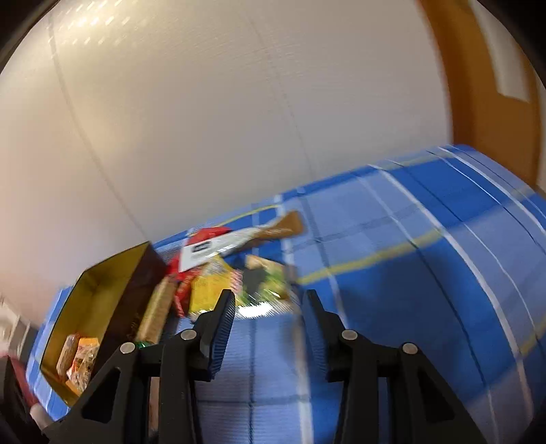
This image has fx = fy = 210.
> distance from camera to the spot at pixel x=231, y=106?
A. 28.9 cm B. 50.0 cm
A
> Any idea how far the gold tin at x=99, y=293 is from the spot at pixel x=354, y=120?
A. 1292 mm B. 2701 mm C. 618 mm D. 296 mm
C
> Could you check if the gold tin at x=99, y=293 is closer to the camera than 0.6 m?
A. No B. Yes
B
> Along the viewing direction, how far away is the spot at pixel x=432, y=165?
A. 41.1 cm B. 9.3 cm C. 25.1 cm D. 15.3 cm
C
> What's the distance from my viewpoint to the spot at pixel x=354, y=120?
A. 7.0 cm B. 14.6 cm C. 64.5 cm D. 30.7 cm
D
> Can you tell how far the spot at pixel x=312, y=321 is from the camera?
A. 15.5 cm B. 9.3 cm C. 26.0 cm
B
